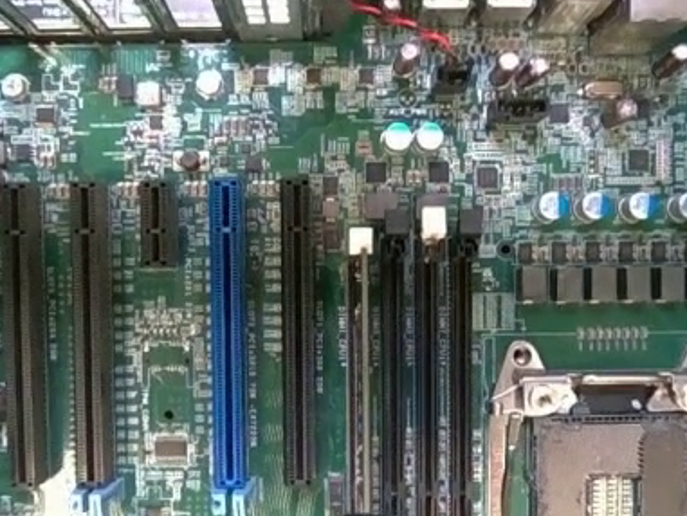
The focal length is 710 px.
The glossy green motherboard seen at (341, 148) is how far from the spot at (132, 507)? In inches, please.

About 5.0 in apart.

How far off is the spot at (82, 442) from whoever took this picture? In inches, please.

It's roughly 7.9 in from the lens.

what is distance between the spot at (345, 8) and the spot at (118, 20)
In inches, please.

approx 2.6 in

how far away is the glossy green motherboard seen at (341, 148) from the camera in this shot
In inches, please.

Around 8.6 in.

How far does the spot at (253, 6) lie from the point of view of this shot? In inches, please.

Roughly 7.6 in.

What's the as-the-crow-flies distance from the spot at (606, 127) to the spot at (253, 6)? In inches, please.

Around 4.3 in.

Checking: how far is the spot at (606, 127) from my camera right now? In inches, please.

8.6 in.

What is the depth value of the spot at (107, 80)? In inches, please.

I'd estimate 8.5 in.

